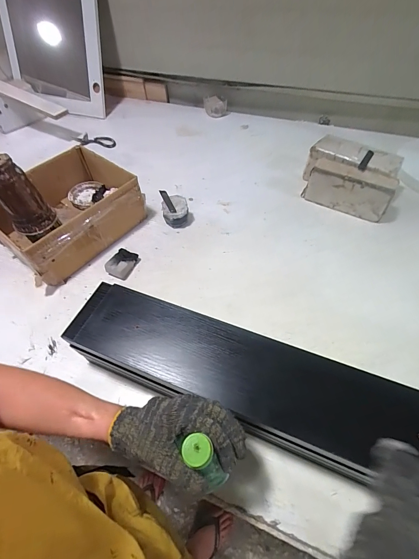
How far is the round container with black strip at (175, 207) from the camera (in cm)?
74.6
